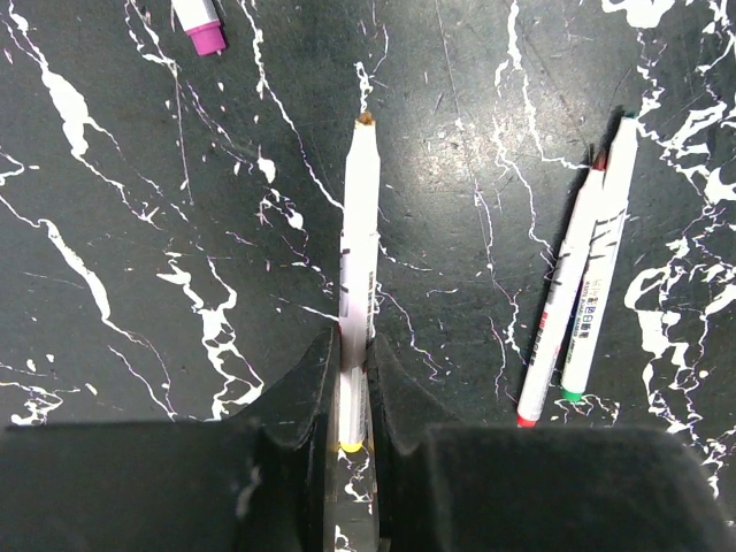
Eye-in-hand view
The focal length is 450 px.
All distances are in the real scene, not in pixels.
Measured point to point, pixel x=551, y=412 and pixel x=127, y=489 are 9.2in apart.
Of pixel x=277, y=401 and pixel x=94, y=46, the one nearer the lens is pixel x=277, y=401.
Out of pixel x=630, y=340 and pixel x=127, y=489, closest to the camera is pixel x=127, y=489.
The camera depth at pixel x=74, y=322 is 7.8in.
In camera coordinates, pixel x=551, y=412 has a depth of 9.0in.
From the viewpoint of this photo, pixel x=81, y=139 is 6.2in away.
